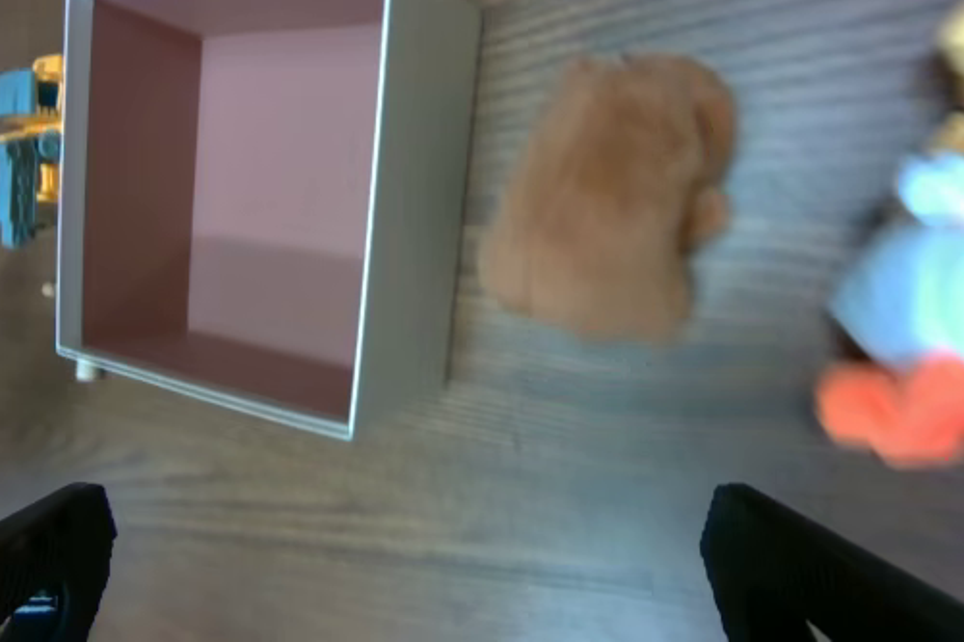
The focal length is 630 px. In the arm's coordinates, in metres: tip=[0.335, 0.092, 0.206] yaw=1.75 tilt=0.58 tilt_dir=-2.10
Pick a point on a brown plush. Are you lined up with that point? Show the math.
Brown plush: pixel (617, 205)
Going straight down, the gripper lands at: (613, 343)
Offset right in the image ≈ 0.012 m
Offset up in the image ≈ 0.057 m
Image right, in the arm's axes = (cos(yaw), sin(yaw)) = (cos(1.75), sin(1.75)) = (-0.178, 0.984)
Image up, in the arm's axes = (-sin(yaw), cos(yaw)) = (-0.984, -0.178)
Move = offset right × image right + offset up × image up = 0.012 × (-0.178, 0.984) + 0.057 × (-0.984, -0.178) = (-0.058, 0.002) m
Goal = tip + move = (0.335, 0.092) + (-0.058, 0.002) = (0.277, 0.094) m
Length of the move = √((-0.058)² + 0.002²) = 0.058 m
Lined up (within 0.02 m)? 0.058 ≥ 0.02, so no
